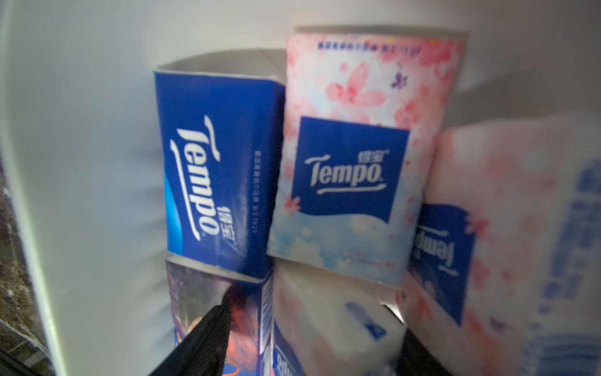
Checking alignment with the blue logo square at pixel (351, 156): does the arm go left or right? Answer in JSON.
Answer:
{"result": "right"}
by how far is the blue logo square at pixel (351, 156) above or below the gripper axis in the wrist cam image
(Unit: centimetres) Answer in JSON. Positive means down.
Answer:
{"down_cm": -6.8}
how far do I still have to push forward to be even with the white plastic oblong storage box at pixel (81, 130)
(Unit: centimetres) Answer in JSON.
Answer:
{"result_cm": 0.5}
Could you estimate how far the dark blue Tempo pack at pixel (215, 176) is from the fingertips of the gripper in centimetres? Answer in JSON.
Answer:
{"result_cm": 6.7}
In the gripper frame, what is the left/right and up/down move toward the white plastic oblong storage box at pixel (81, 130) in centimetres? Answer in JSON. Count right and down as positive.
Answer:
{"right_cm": -7.0, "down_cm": -7.4}
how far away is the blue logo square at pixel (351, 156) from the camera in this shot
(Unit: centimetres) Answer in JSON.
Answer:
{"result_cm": 6.5}
